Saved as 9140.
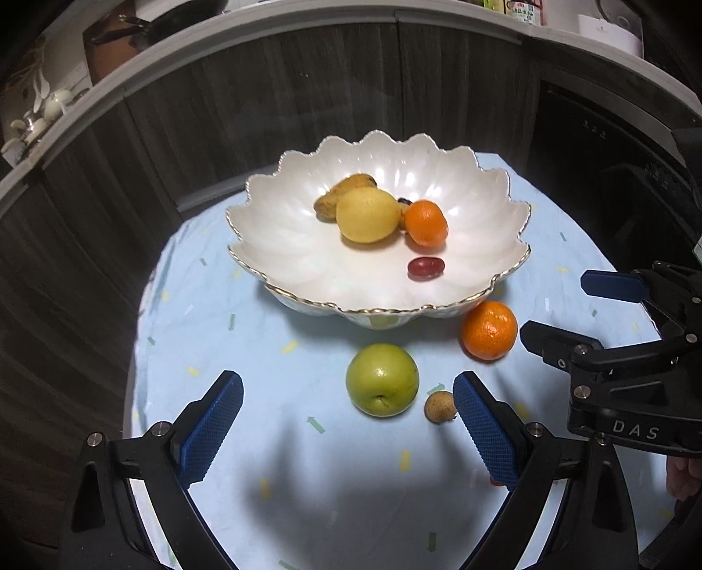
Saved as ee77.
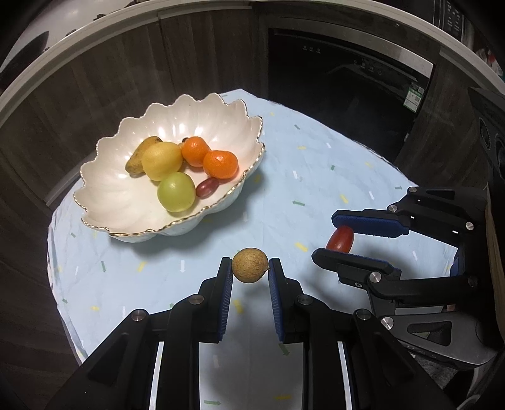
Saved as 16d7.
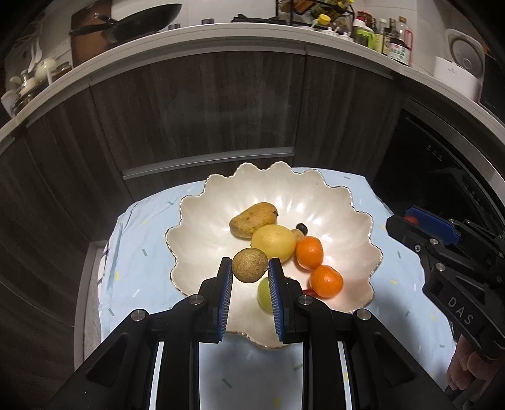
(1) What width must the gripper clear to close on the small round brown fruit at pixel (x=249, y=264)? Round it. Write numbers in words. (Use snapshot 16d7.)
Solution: two centimetres
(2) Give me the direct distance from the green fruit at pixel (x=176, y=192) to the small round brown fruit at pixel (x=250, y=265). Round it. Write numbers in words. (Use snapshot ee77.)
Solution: fourteen centimetres
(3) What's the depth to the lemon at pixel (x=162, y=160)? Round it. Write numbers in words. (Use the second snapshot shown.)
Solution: twenty-three centimetres
